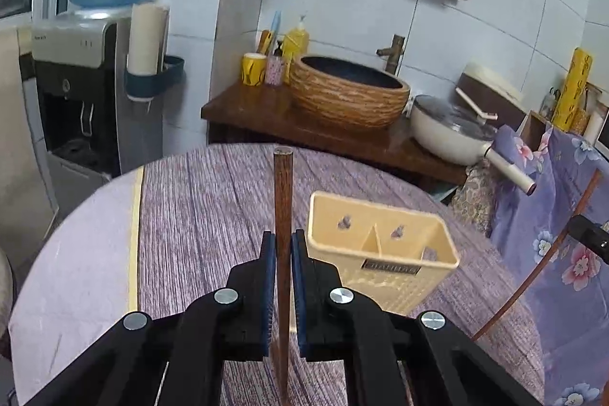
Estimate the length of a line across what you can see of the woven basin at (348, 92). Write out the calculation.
Real size ~ 35.1 cm
Edges: (288, 75), (402, 113)
Size in pixels = sqrt((402 - 288)**2 + (113 - 75)**2) = 120 px
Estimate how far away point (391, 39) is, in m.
1.02
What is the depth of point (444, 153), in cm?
73.6
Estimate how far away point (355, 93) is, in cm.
72.8
